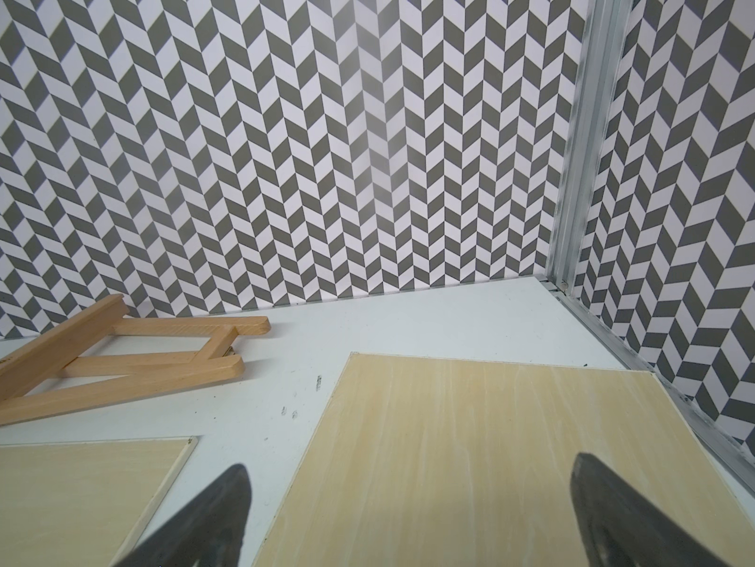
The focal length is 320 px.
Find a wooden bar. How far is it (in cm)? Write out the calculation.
Location: (16, 373)
Edge pixels: (19, 348), (39, 382)
Apparent size = √((39 - 19)² + (382 - 348)²) = 39 px
Physical size ≈ 4.1 cm
Distance = focal length · physical size / apparent size = 320 · 4.1 / 39 = 33.6 cm
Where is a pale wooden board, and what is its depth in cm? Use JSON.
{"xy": [432, 477], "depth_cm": 23.2}
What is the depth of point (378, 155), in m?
0.411
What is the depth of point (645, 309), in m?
0.375
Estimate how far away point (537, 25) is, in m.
0.359
